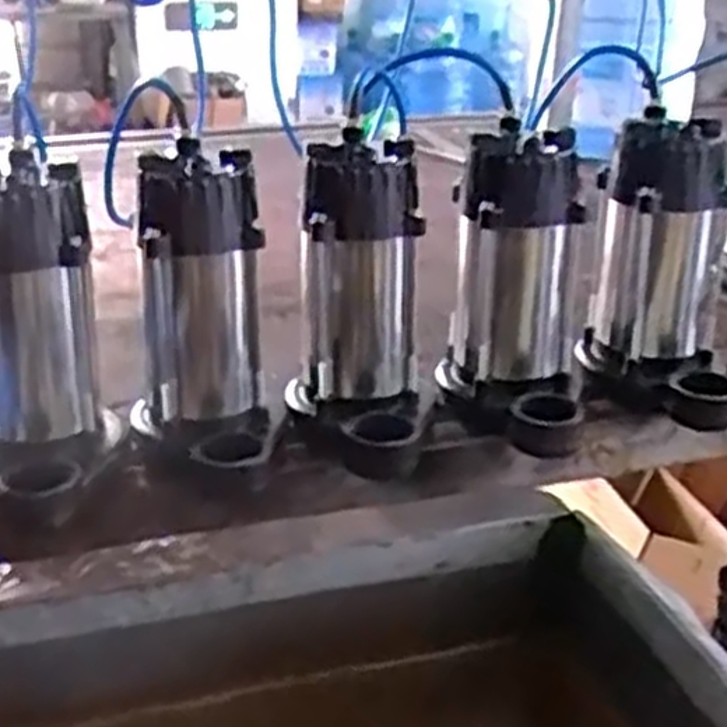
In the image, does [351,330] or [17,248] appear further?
[351,330]

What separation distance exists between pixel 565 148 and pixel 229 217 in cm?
25.8

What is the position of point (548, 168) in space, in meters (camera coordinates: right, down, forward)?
(0.138, -0.146, 0.803)

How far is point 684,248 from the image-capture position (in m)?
0.923

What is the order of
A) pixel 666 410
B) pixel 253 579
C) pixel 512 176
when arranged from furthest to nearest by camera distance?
pixel 666 410
pixel 512 176
pixel 253 579

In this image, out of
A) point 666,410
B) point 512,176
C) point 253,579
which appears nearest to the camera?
point 253,579

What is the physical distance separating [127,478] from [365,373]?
21.6cm

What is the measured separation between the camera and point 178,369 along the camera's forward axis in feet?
2.705

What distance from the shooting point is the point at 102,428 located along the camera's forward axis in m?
0.823

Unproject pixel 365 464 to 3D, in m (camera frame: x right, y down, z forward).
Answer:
(0.001, 0.077, 0.844)

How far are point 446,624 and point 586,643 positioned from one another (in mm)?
95

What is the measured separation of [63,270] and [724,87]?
5.725 feet

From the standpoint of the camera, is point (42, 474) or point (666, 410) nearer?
point (42, 474)

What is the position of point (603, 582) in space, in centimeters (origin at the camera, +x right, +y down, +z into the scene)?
(16.0, 14.5, 75.0)

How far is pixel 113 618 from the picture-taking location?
0.701 m

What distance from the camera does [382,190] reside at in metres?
0.793

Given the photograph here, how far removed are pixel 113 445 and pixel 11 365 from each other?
4.34 inches

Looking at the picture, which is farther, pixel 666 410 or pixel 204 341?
pixel 666 410

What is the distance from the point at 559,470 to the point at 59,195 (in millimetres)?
469

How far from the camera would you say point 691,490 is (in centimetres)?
164.7

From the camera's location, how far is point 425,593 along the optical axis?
0.776 metres

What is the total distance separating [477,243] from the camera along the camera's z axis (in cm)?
85.1

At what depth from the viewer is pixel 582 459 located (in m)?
0.942
